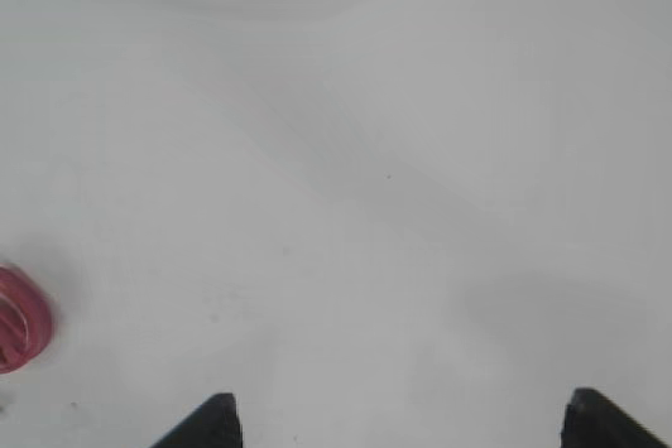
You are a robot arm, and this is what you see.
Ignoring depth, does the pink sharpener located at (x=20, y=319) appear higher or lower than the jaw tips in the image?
The pink sharpener located at (x=20, y=319) is higher in the image.
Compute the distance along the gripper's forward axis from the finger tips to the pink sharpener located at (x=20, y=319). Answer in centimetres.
13.0 centimetres along the approach axis.
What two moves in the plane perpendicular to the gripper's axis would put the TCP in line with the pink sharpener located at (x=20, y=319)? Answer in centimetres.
You'd move 15.3 centimetres to the left and 4.8 centimetres down.
